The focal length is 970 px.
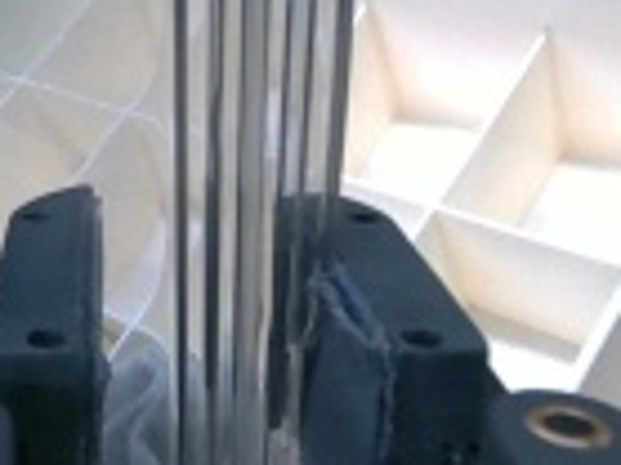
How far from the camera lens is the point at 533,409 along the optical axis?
7.6 cm

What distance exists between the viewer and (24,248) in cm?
8.8

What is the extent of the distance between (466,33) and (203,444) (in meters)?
0.226

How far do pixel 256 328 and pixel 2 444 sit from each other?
1.19 inches

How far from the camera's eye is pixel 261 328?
8.9 cm

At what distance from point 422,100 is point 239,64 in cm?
25.3

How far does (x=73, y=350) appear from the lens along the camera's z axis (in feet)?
0.239

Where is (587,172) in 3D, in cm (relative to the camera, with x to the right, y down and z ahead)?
(7.8, -1.8, 30.4)

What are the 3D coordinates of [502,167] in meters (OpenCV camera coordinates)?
(0.050, -0.018, 0.279)

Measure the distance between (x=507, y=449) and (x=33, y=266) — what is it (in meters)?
0.042

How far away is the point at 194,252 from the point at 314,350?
0.047ft

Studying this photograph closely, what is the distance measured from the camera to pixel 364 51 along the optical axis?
31.1 centimetres

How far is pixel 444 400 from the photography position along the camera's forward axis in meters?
0.077

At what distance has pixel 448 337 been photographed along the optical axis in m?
0.079

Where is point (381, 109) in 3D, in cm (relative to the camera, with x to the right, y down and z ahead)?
(2.2, -4.0, 32.7)

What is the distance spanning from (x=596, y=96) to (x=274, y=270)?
21.8 centimetres

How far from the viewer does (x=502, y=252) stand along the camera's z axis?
0.830ft

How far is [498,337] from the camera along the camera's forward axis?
28.2 centimetres
